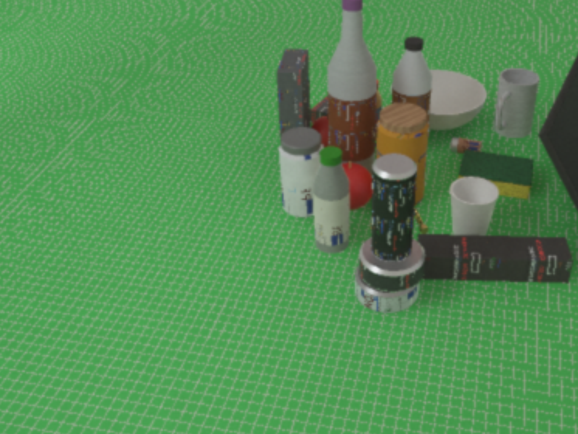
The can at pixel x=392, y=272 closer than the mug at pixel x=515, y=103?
yes
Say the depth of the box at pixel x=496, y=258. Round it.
99 cm
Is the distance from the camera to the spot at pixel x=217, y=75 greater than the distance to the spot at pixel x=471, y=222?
yes
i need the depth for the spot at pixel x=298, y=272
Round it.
105 cm
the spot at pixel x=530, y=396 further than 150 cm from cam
no
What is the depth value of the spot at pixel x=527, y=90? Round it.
124 cm
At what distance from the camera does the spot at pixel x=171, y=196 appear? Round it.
120 cm
